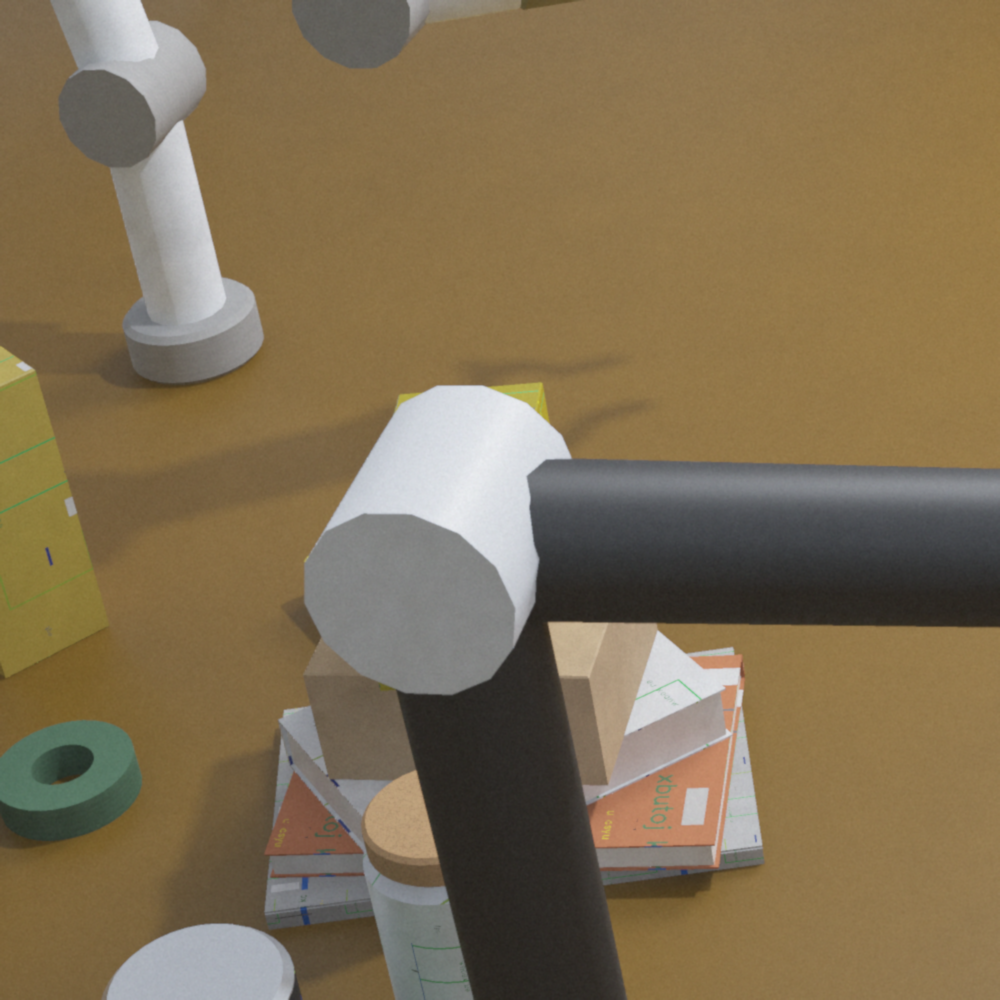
**Looking at this photo, what's the depth of pixel <39, 426> (m)?**
1.40

**What's the depth of pixel <534, 626> in this frame (m)?**
0.71

**In this image, is pixel <514, 990> over 2 metres away from the camera? (Y/N)**
N.

